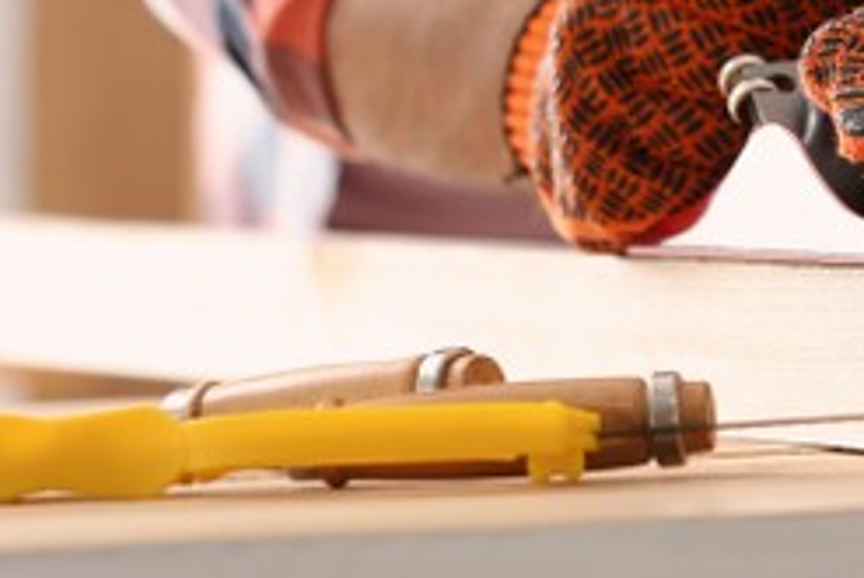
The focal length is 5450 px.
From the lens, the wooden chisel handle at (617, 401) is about 1.33 m away.
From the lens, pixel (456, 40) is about 1.85 m away.
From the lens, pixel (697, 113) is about 1.57 m away.
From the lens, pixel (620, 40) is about 1.55 m away.
